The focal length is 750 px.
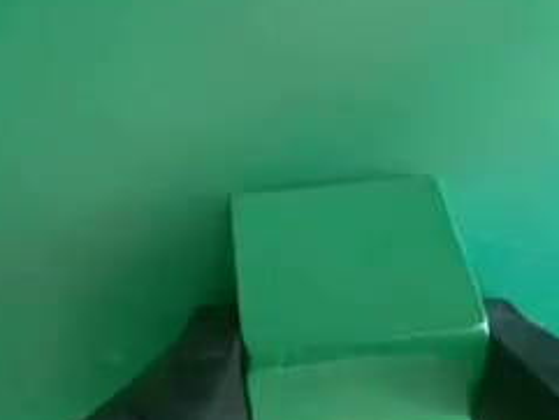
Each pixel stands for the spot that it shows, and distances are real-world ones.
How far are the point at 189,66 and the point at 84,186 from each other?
0.023 metres

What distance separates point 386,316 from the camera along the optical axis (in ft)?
0.302

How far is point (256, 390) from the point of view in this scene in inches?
3.62

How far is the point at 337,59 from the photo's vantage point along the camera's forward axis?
0.113 metres

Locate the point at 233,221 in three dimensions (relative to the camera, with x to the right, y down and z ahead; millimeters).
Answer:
(-6, 2, 105)

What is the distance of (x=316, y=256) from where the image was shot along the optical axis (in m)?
0.100

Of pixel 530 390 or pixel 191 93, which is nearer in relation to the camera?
pixel 530 390

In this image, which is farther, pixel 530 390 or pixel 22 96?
pixel 22 96

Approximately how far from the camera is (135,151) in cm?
11.2

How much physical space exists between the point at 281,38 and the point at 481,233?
0.137ft

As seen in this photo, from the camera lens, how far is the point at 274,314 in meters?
0.093

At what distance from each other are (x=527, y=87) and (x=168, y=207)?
5.7 centimetres

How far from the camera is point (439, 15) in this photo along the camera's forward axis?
113 mm

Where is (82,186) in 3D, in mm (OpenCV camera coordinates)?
(-29, -3, 112)

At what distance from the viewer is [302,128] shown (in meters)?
0.113

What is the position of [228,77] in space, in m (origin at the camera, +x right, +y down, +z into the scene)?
(-0.008, -0.020, 0.113)

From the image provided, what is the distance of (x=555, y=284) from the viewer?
11.4 centimetres

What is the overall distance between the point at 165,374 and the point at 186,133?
0.042m

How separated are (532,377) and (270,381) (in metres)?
0.030

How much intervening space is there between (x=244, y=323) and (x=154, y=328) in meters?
0.025
